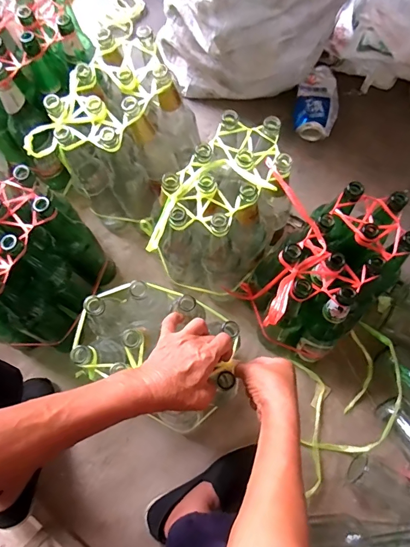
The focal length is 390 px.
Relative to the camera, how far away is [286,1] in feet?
2.056

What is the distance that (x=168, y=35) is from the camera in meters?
0.839

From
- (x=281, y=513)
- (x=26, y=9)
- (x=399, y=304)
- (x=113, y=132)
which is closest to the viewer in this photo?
(x=281, y=513)

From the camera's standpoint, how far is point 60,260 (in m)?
0.645

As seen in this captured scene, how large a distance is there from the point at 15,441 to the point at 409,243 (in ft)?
1.819

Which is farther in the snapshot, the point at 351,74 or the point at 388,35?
the point at 351,74

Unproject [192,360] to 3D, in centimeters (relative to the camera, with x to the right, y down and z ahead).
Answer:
(-1.5, 10.4, 45.2)

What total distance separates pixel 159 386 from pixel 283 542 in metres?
0.194

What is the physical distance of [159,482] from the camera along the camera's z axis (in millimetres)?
692

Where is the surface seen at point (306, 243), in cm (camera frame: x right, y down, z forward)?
(15.0, -4.1, 57.6)

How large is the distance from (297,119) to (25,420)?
0.759 metres

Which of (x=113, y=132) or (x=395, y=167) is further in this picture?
(x=395, y=167)

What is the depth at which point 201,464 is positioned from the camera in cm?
70.3

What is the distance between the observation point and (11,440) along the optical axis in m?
0.322

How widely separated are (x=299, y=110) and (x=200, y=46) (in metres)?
0.230

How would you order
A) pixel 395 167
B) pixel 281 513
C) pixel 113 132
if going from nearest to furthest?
pixel 281 513 < pixel 113 132 < pixel 395 167

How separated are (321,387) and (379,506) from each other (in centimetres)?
23.6

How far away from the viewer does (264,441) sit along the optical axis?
421 mm

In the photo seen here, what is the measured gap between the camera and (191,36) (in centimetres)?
79.3

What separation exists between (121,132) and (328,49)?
1.774 feet

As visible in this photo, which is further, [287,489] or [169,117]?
[169,117]

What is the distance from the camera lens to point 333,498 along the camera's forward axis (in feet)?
2.273

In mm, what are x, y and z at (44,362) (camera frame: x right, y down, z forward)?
(-314, 178, 749)
